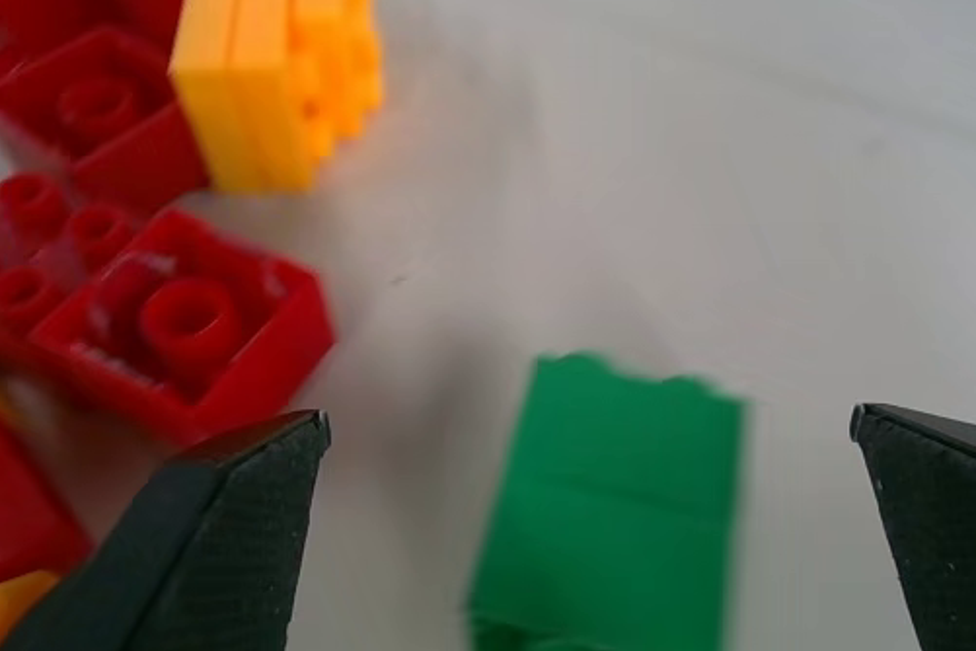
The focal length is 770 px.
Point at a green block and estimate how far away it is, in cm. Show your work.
Location: (610, 533)
Edges: (496, 504), (731, 559)
Size in pixels = sqrt((731 - 496)^2 + (559 - 504)^2) = 241 px
True size ≈ 3.5 cm
Depth = focal length * true size / size in pixels = 770 * 3.5 / 241 = 11.2 cm
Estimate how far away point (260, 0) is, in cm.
15.6
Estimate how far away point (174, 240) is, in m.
0.13
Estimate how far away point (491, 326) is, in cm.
15.9
